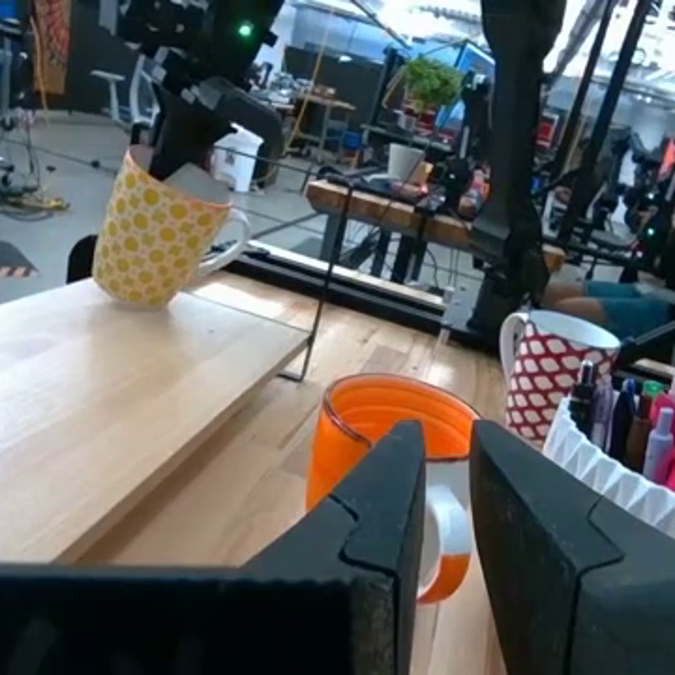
Question: In this image, is the mug near x=550, y=340 less than 100 centimetres from the tips of the fingers?
Answer: Yes

